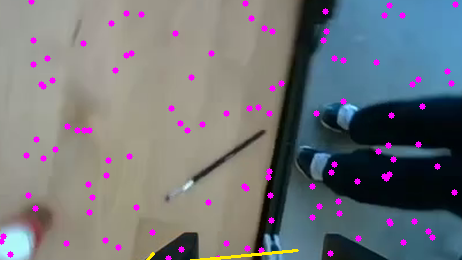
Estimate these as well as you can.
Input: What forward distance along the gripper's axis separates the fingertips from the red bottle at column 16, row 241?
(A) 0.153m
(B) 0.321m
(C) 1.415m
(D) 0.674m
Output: (A)
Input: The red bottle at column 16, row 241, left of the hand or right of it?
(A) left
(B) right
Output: (A)
